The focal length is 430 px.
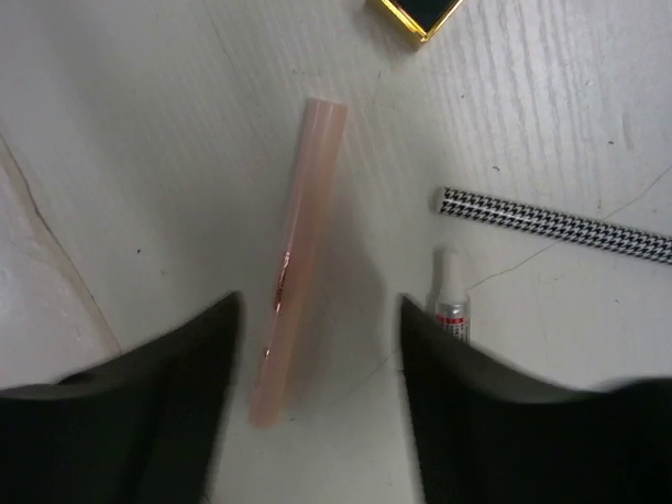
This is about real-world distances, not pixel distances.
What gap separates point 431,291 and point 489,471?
0.10 m

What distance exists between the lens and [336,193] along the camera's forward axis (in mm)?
152

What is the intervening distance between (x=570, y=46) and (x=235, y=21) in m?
0.10

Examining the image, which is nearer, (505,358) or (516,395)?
(516,395)

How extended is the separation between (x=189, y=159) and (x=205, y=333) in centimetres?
7.3

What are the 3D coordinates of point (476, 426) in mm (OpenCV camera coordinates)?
(21, 27, 65)

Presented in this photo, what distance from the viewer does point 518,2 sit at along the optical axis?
130mm

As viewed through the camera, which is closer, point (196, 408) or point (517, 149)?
point (196, 408)

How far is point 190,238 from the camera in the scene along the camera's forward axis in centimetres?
16.1

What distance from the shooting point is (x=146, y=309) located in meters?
0.17

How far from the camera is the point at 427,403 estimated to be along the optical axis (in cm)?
9.7

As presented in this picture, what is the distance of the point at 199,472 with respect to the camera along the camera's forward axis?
0.10 metres

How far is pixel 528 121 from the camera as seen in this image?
140 mm

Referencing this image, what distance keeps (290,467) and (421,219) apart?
0.13 metres

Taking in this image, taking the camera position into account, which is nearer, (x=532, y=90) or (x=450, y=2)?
(x=450, y=2)

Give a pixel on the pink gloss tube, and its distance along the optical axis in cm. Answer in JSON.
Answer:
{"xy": [297, 259], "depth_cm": 15.7}

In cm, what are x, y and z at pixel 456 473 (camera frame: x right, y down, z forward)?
(2.1, 3.9, 7.5)

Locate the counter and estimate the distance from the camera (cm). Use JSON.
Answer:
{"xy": [116, 116], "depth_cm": 14.9}

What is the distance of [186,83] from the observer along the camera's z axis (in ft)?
0.47
